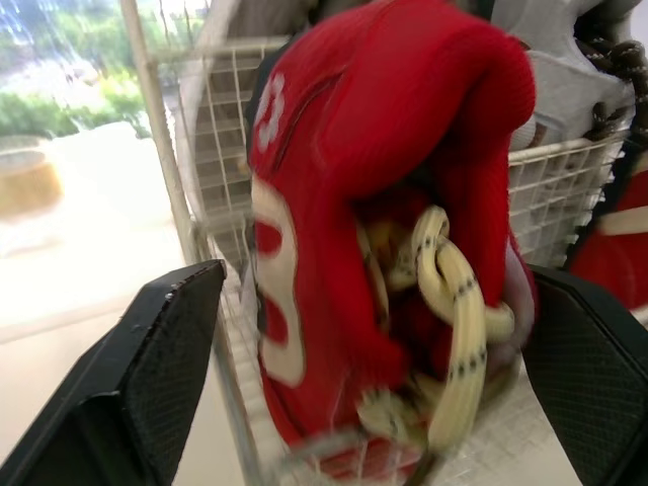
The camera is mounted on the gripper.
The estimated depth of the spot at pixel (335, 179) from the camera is 65 mm.
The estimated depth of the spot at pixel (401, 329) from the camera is 75 mm.
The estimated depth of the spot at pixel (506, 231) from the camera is 75 mm.
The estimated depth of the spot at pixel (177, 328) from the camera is 72 mm.
